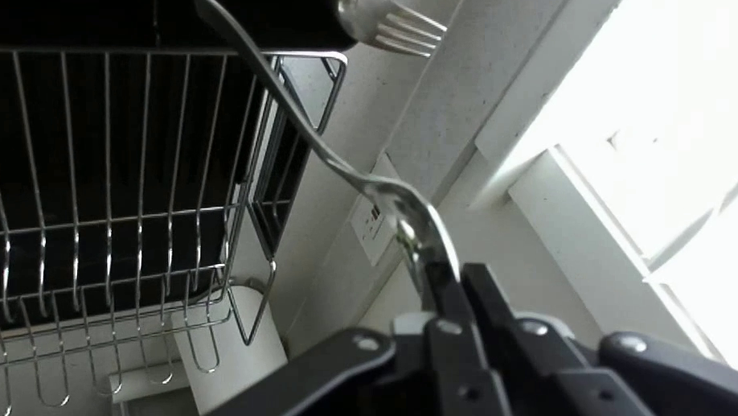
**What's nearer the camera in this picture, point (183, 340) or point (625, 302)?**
Should be point (625, 302).

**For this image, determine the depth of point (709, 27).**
About 0.465 m from the camera.

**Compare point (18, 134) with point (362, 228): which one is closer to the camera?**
That's point (18, 134).

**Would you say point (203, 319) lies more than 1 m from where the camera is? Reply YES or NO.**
NO

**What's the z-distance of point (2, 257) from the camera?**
Close to 0.466 m.

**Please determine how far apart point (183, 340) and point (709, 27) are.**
Estimated: 0.656 m.

